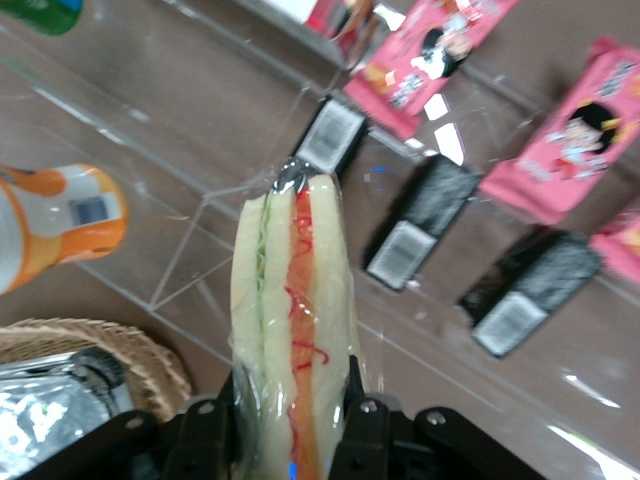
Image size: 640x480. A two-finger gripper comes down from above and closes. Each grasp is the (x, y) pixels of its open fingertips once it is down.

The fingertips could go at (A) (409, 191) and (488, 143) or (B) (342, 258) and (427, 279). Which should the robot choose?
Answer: B

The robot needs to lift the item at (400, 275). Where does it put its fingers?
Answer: [[372, 194], [449, 244]]

